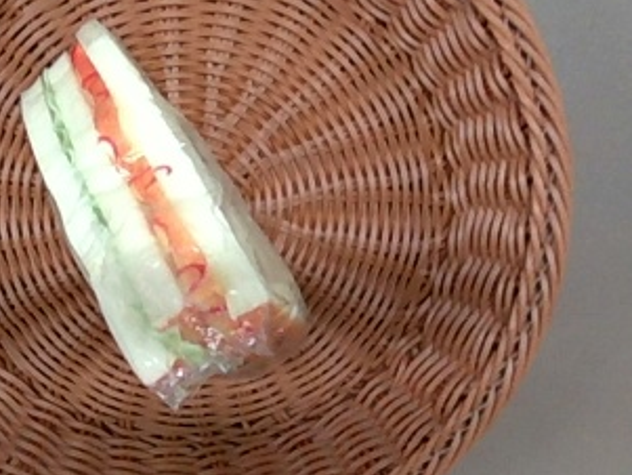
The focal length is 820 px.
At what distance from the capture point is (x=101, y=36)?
11.99 inches

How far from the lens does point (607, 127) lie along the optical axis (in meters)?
0.374

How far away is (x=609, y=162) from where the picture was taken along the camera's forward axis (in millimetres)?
376

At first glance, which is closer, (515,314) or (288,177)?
(515,314)

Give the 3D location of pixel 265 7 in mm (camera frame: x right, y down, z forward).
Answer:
(-21, -93, 337)

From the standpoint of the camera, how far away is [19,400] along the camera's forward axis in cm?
34.7

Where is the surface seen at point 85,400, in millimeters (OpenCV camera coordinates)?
(-104, 73, 356)

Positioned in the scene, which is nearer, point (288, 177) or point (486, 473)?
point (288, 177)

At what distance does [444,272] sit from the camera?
358mm

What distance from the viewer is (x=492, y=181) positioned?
33.3 centimetres

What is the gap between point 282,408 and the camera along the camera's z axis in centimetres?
36.4

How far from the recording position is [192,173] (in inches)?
10.45

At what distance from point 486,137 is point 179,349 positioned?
0.161 metres

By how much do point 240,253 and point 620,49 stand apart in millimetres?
217

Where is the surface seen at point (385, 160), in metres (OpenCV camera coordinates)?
(0.029, -0.032, 0.351)

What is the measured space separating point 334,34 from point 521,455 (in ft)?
0.700

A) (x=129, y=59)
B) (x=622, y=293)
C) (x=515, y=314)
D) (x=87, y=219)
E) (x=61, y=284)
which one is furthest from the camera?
(x=622, y=293)

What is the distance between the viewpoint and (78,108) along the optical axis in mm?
293

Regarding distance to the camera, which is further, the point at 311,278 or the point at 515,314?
the point at 311,278

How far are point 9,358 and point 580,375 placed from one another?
0.263 meters

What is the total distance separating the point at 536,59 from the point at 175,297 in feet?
0.526

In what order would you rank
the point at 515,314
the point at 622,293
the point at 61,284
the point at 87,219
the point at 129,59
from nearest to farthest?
the point at 87,219 → the point at 129,59 → the point at 515,314 → the point at 61,284 → the point at 622,293

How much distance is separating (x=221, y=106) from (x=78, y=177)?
82mm
